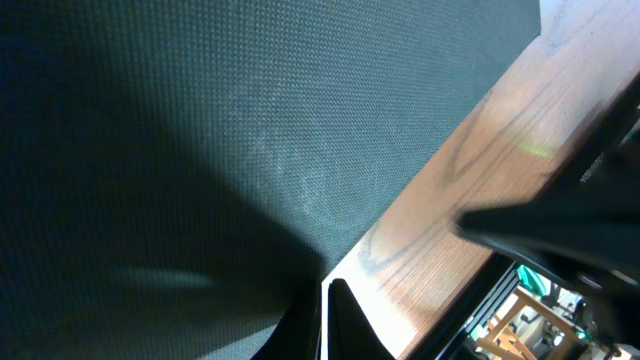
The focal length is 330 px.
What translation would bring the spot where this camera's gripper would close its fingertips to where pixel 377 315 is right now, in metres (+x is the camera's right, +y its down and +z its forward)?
(0.048, 0.081, 0.179)

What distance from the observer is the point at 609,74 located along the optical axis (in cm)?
35.2

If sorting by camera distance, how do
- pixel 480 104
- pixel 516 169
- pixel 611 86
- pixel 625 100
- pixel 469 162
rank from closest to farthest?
pixel 480 104, pixel 469 162, pixel 516 169, pixel 611 86, pixel 625 100

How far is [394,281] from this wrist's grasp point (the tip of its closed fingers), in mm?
191

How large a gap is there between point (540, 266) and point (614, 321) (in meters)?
0.04

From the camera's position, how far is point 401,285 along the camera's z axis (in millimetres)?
278

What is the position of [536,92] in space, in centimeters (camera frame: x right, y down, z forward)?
(18.8, -7.7, 28.2)

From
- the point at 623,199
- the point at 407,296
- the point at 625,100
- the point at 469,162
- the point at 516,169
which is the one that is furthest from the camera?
the point at 625,100

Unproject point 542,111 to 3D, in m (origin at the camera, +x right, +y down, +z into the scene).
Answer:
(0.206, -0.064, 0.301)

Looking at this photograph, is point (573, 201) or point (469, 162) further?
point (469, 162)

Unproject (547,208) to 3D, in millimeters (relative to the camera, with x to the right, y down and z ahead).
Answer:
(100, 13, 143)

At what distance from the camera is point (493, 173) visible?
0.964ft

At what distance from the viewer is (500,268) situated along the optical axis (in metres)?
0.35

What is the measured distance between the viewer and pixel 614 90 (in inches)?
14.80

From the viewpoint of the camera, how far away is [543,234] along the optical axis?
139mm

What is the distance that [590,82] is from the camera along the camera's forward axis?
33.4 cm

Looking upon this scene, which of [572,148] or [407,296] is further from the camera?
[572,148]

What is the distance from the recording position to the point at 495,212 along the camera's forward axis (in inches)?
5.97

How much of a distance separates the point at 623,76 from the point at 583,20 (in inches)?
6.18

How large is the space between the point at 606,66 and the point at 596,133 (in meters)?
0.08

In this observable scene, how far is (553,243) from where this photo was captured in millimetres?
136

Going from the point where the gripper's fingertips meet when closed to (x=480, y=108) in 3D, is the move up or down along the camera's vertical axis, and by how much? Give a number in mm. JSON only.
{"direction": "up", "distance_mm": 88}

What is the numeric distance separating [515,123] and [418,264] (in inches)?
5.88

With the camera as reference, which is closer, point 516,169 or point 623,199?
point 623,199

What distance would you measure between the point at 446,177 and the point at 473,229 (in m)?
0.11

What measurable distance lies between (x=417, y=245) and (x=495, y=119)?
0.396 ft
